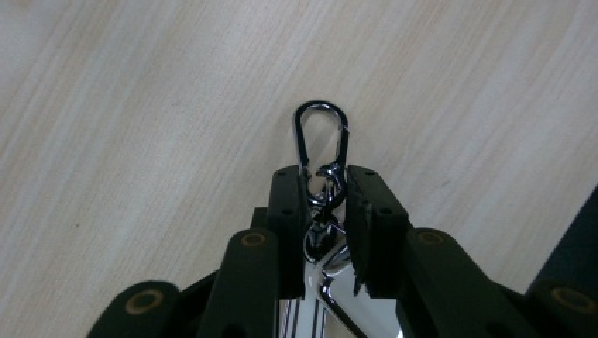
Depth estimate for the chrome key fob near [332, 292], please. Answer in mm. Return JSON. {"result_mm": 100}
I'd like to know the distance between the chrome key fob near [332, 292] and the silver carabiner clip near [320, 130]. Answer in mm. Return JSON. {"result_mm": 63}
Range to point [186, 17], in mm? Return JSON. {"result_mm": 123}
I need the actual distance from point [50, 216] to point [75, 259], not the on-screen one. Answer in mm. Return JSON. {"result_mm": 21}
